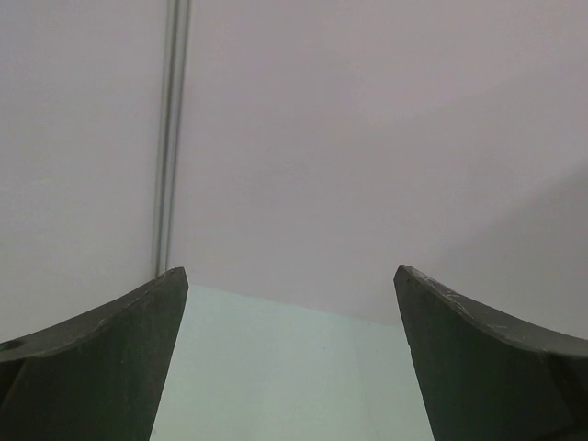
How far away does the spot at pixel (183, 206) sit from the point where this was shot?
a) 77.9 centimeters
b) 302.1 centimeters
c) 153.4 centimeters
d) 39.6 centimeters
a

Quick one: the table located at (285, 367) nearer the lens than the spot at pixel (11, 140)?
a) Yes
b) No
b

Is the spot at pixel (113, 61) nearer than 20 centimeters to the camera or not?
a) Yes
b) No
b

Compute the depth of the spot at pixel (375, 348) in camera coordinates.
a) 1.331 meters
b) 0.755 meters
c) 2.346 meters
b

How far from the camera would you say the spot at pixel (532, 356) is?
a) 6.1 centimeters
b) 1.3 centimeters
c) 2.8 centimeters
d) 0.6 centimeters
a

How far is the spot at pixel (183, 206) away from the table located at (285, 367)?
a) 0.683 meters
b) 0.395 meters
b

